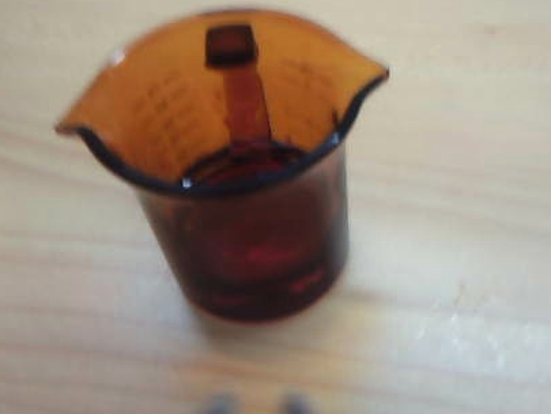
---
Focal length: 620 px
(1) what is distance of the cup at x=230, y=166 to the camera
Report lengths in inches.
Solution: Its depth is about 7.1 inches.
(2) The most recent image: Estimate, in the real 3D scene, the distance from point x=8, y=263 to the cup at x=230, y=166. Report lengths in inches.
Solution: That's roughly 2.8 inches.
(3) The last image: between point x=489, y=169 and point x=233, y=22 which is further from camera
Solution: Farther: point x=489, y=169
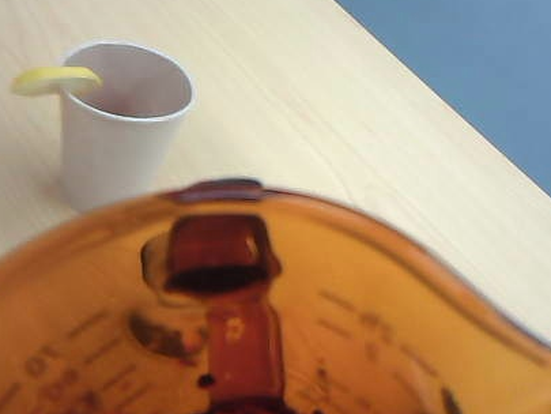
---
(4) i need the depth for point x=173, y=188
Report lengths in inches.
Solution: Maybe 17.4 inches.
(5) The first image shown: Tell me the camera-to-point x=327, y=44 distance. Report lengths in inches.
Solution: Point x=327, y=44 sits about 5.6 inches away.
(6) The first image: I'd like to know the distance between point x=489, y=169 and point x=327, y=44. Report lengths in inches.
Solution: Around 3.0 inches, point to point.
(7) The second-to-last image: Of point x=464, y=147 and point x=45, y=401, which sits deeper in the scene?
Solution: Point x=464, y=147 lies farther out.
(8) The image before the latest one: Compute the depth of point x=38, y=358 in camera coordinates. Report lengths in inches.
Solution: Roughly 6.6 inches.
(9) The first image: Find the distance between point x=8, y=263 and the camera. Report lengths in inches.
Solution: Point x=8, y=263 sits about 7.4 inches away.
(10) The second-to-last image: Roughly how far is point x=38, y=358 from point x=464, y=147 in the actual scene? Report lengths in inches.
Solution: Approximately 5.4 inches.
